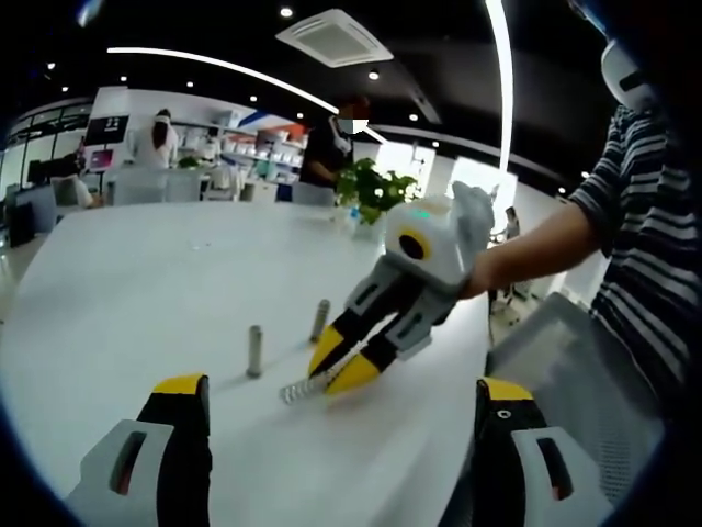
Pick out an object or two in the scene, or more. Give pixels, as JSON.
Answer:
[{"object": "spring", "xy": [297, 390]}]

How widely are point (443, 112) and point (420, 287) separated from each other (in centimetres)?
463.1

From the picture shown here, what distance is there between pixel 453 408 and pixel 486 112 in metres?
4.328

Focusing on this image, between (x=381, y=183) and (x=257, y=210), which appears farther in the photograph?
(x=257, y=210)

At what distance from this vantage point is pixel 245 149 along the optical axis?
393.5 centimetres

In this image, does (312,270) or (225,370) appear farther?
(312,270)

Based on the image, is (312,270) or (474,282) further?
(312,270)

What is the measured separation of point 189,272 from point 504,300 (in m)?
4.018

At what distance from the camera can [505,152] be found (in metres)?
2.979

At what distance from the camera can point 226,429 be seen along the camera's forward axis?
0.136 metres

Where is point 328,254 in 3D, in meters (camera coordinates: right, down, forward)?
(-0.051, -0.049, 0.623)

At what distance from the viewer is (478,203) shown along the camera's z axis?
138mm

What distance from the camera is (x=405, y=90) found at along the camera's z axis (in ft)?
9.722

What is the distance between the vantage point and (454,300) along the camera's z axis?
0.586 ft

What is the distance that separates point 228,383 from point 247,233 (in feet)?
1.718

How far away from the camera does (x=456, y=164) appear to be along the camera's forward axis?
13.966 ft

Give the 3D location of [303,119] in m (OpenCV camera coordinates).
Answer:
(-1.018, -3.523, 4.438)

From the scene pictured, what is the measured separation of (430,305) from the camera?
183mm
